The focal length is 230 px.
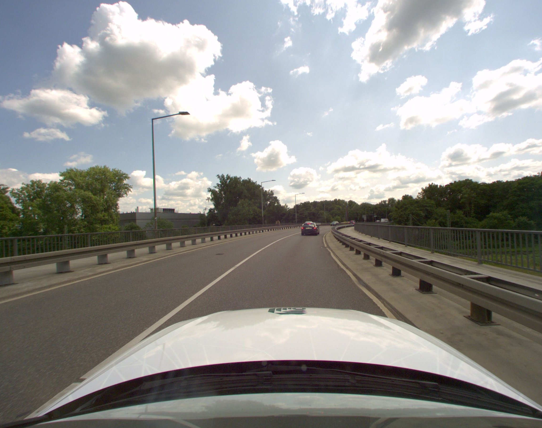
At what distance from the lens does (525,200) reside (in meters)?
69.0

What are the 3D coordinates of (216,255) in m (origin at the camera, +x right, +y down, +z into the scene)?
(-2.42, 1.86, 10.48)

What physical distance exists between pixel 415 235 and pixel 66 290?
12039mm

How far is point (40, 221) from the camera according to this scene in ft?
265

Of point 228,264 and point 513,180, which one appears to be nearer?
point 228,264

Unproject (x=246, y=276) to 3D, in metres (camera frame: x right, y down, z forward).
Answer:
(-0.66, 1.73, 6.41)

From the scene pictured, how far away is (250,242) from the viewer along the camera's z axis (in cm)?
1704

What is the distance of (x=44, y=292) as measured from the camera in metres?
5.27

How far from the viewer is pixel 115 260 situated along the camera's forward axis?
9151mm

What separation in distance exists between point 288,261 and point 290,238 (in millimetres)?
12068

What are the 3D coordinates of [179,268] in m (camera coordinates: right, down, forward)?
(-2.98, 1.78, 7.70)

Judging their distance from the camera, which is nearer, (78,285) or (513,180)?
(78,285)

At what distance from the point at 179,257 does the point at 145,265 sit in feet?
6.23

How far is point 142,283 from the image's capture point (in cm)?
595

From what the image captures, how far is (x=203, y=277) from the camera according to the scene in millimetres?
6444

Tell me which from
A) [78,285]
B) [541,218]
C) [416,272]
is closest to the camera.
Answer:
[416,272]

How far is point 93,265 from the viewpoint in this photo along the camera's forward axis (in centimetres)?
814

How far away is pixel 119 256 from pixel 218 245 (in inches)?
227

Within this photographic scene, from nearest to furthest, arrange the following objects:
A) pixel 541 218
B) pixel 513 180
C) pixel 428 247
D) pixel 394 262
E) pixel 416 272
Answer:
1. pixel 416 272
2. pixel 394 262
3. pixel 428 247
4. pixel 541 218
5. pixel 513 180

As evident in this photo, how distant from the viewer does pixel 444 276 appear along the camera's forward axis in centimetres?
319

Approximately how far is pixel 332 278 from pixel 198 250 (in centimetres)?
848

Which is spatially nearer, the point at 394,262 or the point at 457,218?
the point at 394,262

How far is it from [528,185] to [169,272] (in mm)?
105416
